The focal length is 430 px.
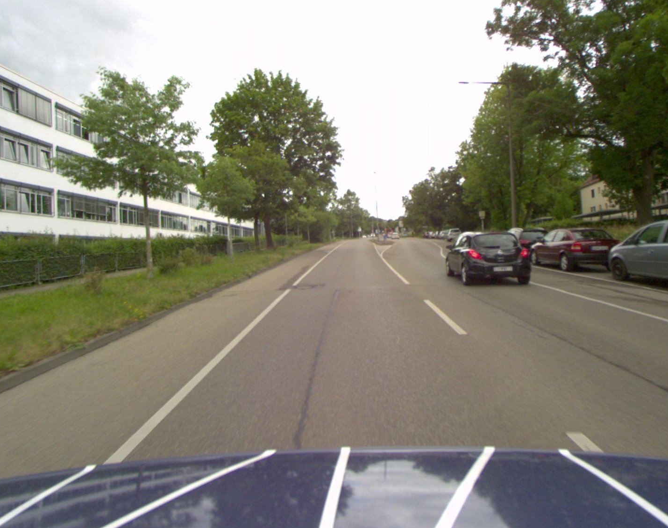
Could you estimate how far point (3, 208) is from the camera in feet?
103

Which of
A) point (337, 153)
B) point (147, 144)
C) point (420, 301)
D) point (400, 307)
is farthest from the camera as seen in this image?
point (337, 153)

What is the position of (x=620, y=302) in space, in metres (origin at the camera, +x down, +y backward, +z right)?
(0.78, -8.74, 5.96)

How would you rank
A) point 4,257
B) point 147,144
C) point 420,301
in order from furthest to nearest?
point 4,257
point 147,144
point 420,301

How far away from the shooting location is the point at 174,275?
1343 centimetres

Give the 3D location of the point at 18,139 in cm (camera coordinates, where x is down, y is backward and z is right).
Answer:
(-921, -3150, -2318)

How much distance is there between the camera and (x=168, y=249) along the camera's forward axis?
2567 centimetres

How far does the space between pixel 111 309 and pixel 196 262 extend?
7.94 metres

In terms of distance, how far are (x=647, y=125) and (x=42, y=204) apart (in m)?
43.8

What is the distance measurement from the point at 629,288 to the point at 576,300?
2.56m

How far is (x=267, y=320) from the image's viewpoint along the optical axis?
8.38m

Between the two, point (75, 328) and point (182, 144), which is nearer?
point (75, 328)

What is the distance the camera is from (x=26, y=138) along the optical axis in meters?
32.0

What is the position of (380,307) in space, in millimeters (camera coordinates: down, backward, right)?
(917, -9176, 1014)

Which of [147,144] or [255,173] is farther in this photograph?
[255,173]

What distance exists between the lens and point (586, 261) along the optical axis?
1310 centimetres

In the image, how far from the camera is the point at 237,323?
8.26 metres

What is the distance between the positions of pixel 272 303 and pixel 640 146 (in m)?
21.7

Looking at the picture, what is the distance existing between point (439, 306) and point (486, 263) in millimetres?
1901

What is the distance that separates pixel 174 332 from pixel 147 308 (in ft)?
5.18

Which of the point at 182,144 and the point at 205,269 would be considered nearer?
the point at 182,144

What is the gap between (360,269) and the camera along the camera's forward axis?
59.5 feet

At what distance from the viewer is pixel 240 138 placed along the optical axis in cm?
3177
